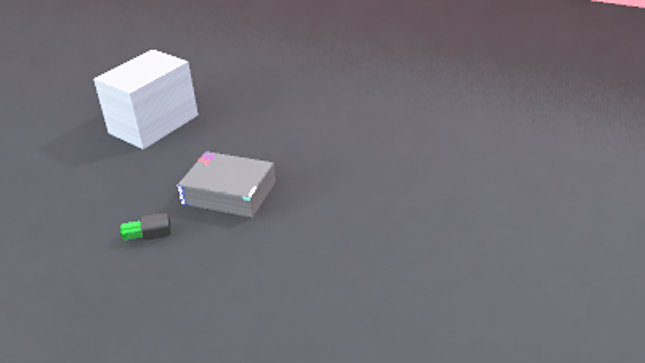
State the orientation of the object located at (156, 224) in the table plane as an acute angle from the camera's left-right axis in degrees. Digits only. 12
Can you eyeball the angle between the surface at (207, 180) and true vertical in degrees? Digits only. 88
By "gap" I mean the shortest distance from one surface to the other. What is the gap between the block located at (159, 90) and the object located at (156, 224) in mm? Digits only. 114
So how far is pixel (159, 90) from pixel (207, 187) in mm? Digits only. 130
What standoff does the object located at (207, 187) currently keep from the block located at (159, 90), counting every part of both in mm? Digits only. 76
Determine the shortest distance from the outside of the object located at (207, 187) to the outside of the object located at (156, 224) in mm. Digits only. 24
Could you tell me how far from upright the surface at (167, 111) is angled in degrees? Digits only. 0
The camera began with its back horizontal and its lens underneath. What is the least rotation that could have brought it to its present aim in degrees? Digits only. 53
